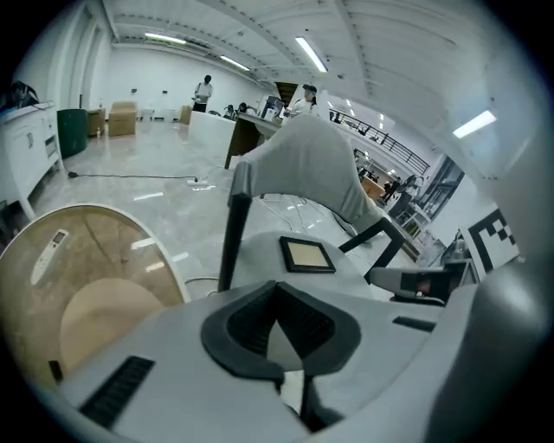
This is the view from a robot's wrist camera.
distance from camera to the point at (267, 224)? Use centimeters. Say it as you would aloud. One hundred fourteen centimetres
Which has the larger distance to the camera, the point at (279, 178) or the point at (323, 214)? The point at (323, 214)
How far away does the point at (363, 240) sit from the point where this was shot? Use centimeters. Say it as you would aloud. Forty-four centimetres
